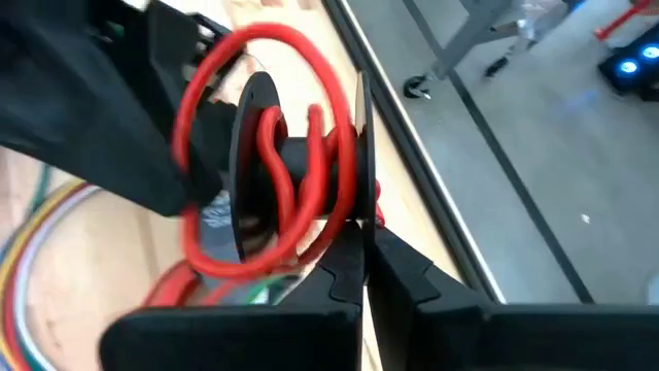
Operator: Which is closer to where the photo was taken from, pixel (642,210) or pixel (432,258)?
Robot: pixel (432,258)
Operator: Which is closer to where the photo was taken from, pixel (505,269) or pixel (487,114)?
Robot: pixel (505,269)
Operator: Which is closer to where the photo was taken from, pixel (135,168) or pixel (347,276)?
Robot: pixel (347,276)
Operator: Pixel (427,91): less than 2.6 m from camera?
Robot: yes
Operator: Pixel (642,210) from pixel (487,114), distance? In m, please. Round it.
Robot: roughly 1.0 m
